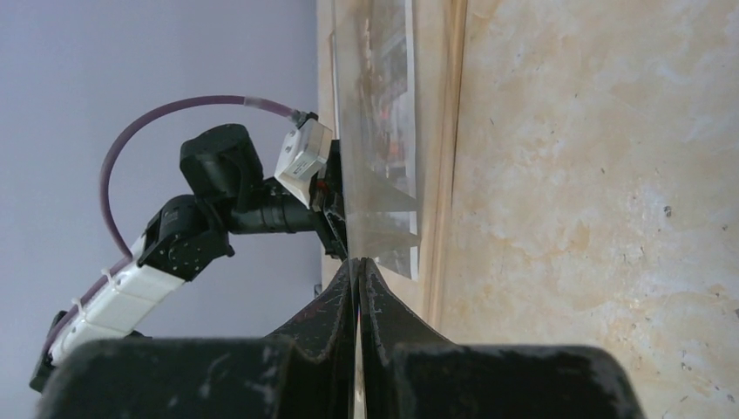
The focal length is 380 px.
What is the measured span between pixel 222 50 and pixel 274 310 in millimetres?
613

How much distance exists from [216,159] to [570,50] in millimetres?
301

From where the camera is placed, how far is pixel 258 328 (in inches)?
36.85

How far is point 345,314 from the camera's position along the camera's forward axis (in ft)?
0.302

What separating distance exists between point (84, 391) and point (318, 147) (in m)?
0.302

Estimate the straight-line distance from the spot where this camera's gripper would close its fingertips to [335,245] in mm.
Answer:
247

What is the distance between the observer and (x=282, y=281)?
3.081ft

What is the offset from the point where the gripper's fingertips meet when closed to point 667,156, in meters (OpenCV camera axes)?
(0.165, -0.050, 0.052)

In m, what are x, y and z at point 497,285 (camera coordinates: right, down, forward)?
(0.113, 0.065, 0.335)

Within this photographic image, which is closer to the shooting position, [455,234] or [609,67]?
[609,67]

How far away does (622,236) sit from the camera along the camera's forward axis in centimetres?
22.7

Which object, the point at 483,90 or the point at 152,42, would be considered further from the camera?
the point at 152,42

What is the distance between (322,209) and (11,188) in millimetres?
726

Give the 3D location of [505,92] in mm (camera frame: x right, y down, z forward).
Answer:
(113, -99, 311)

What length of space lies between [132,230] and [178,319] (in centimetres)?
22.7

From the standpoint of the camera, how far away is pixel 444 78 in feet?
1.263

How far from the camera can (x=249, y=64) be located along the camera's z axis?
32.47 inches

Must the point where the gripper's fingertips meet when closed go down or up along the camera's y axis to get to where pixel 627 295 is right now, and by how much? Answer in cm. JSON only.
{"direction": "down", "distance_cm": 3.0}

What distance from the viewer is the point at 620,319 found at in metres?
0.231

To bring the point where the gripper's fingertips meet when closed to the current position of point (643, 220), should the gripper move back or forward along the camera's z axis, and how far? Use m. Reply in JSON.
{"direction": "forward", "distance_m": 0.066}

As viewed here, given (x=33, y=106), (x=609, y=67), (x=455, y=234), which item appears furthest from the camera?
(x=33, y=106)

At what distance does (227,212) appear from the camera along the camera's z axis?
0.396 m

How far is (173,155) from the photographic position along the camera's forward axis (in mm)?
800

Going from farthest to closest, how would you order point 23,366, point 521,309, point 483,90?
point 23,366, point 483,90, point 521,309

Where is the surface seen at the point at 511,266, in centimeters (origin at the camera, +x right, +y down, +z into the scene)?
(12.0, 4.6, 31.7)

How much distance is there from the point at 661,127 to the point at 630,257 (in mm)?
76
